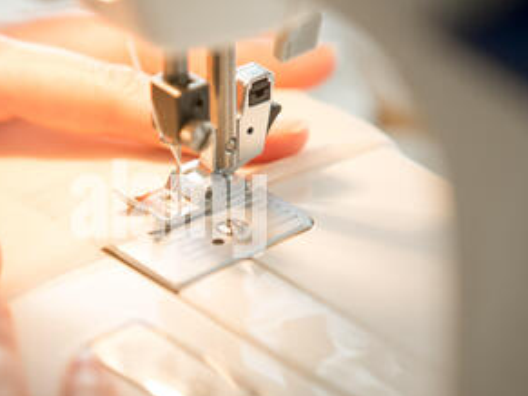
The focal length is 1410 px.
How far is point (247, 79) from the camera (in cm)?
32.4
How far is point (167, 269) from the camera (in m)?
0.324
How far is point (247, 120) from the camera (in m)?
0.331
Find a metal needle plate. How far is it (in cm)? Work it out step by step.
Pixel: (211, 240)
Edges: (122, 260), (307, 215)
Apparent size = sqrt((307 - 122)^2 + (260 - 215)^2) = 190 px
True size ≈ 4.5 cm
Depth = focal length * true size / apparent size = 1410 * 4.5 / 190 = 33.4 cm
